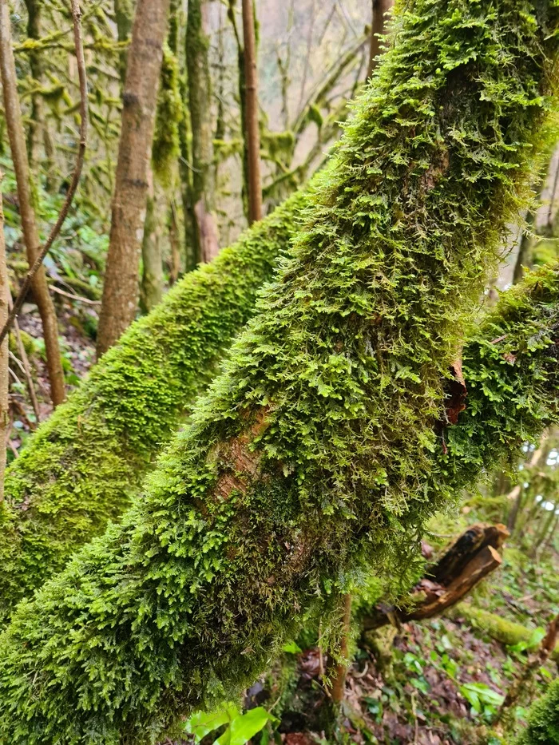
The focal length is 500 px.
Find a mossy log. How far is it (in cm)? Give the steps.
Position in the image: (445, 577)
Edges: (365, 630), (507, 531)
Apparent size = √((507 - 365)² + (630 - 531)²) = 173 px
Actual size ≈ 41.3 cm
Distance from the camera = focal length × actual size / apparent size = 500 × 41.3 / 173 = 119.4 cm
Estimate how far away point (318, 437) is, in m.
0.582
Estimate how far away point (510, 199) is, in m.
0.597
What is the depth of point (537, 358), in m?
0.643
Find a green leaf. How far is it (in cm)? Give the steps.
Position in the image: (245, 727)
Edges: (214, 744), (268, 712)
Apparent size = √((268 - 214)² + (744 - 712)²) = 63 px
Actual size ≈ 10.1 cm
Distance from the camera = focal length × actual size / apparent size = 500 × 10.1 / 63 = 80.2 cm
